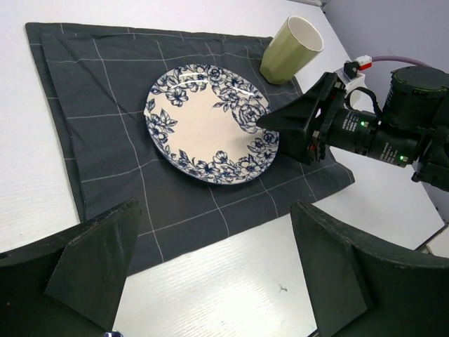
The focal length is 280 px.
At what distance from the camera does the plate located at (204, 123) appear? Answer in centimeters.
Depth: 43.5 centimeters.
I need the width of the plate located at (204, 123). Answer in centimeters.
About 21.6 centimeters across.
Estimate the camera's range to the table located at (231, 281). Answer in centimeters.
The table located at (231, 281) sits about 36.4 centimeters away.
